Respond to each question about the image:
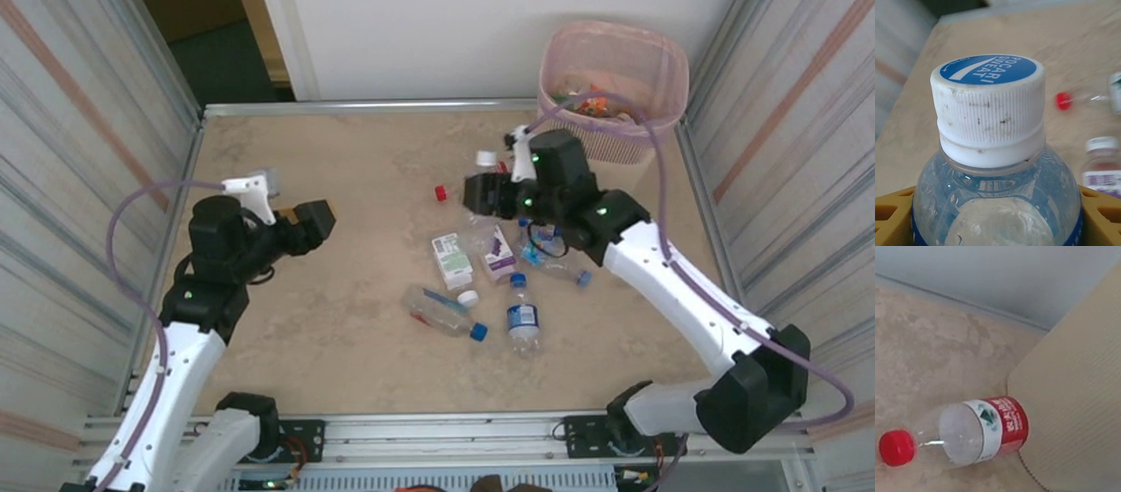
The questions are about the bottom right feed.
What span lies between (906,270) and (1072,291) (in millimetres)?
314

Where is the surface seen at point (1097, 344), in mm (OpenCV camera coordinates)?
(100, -23, 554)

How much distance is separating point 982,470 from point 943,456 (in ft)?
0.17

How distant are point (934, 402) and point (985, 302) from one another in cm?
36.0

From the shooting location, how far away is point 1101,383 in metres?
0.53

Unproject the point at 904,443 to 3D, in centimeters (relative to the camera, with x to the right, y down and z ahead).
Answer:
(-8.0, 6.4, 42.3)

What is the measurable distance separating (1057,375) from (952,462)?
0.541ft

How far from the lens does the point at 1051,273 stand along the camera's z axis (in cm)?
87.2

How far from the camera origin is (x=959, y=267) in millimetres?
788

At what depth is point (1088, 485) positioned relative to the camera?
0.57 m

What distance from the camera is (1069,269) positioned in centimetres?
87.9

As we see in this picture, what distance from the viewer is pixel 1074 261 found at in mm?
870

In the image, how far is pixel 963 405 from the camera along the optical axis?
48.3 centimetres

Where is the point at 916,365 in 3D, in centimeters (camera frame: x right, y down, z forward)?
(-9.3, -0.5, 56.8)

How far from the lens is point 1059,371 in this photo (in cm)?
59.1

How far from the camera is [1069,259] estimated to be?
0.86m

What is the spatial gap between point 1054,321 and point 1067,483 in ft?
1.51
